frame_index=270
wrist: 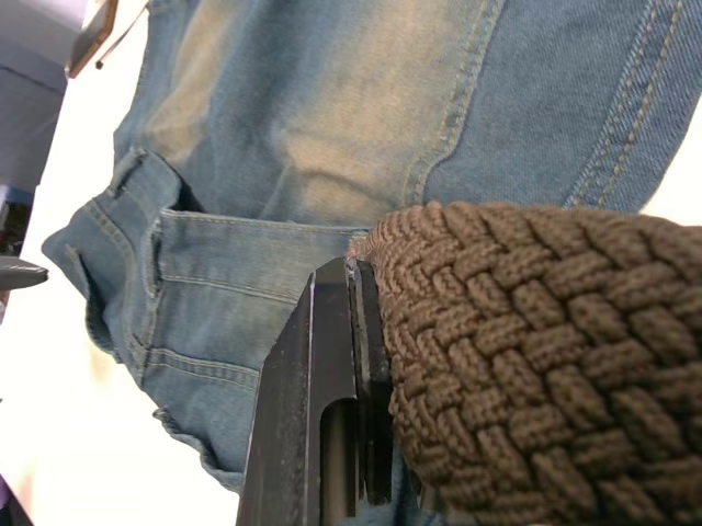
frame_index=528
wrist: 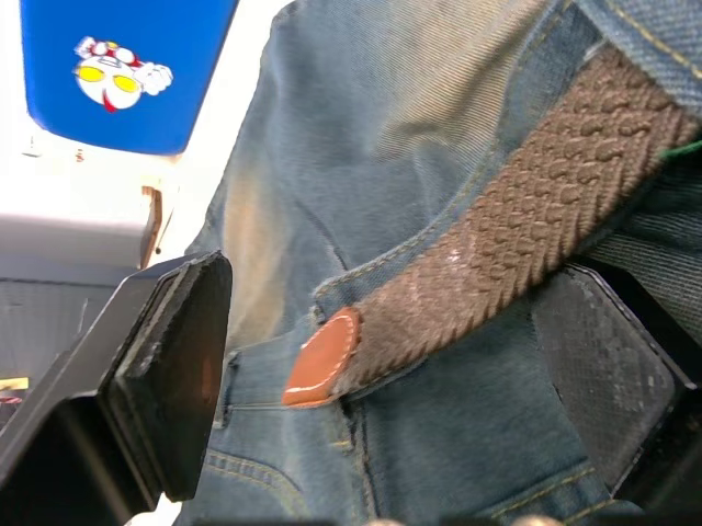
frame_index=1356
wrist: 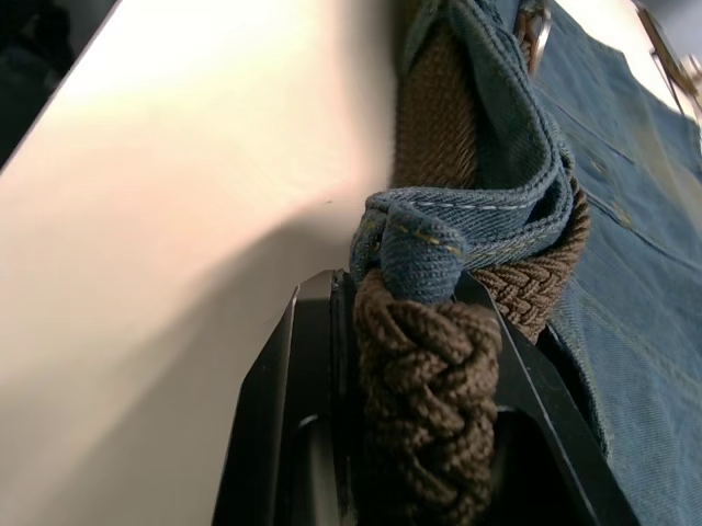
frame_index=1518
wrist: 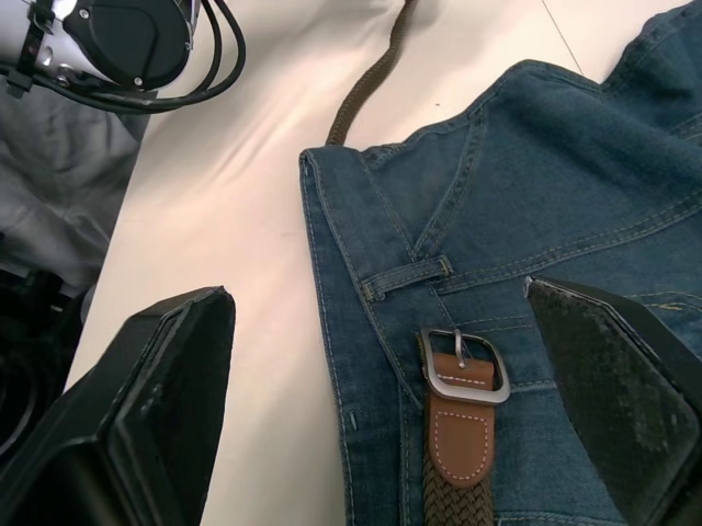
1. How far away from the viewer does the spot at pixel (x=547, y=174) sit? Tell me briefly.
Around 285 mm.
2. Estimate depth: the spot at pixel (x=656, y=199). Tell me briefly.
It's 263 mm away.
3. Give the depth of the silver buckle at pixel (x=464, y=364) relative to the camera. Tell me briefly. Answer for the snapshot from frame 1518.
I'd estimate 204 mm.
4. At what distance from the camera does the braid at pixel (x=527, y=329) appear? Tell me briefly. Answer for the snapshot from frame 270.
55 mm from the camera.
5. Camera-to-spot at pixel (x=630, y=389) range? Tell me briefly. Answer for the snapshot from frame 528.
64 mm, roughly.
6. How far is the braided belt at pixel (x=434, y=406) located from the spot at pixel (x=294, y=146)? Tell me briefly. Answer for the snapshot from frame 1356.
Best guess: 108 mm.
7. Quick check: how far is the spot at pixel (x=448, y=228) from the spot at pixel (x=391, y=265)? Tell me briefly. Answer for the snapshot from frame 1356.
I'd say 10 mm.
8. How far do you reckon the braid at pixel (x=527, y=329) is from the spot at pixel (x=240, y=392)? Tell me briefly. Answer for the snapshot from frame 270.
Straight line: 217 mm.
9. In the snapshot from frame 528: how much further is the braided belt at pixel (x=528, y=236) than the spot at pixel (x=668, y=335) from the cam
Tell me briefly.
25 mm more distance.
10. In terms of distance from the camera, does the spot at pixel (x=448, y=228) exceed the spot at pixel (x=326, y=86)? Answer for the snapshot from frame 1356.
no
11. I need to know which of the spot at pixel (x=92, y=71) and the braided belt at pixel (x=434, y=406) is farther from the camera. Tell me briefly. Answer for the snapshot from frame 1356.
The spot at pixel (x=92, y=71) is the more distant one.
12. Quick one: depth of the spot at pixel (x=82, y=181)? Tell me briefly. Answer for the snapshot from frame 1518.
I'd estimate 625 mm.
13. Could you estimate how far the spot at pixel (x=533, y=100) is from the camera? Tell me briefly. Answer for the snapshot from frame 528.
About 100 mm.
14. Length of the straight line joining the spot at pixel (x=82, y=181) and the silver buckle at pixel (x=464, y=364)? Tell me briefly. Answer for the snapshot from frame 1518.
Approximately 632 mm.
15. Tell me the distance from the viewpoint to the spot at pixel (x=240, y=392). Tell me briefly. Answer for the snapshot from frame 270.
The camera is 244 mm from the spot at pixel (x=240, y=392).
